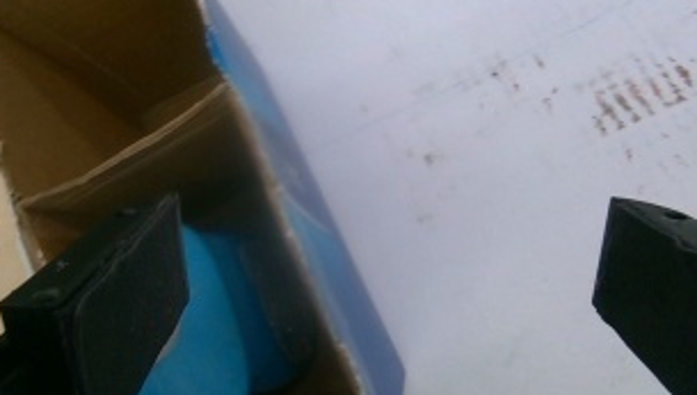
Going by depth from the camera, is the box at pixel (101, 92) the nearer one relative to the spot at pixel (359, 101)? Yes
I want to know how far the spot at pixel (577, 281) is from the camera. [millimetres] 324 millimetres.
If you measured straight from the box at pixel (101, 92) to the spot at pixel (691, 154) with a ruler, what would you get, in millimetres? Close to 383 millimetres.
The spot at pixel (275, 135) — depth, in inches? The depth is 9.8 inches.
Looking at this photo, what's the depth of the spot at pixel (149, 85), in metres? 0.336 metres.
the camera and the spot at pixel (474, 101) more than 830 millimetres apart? No
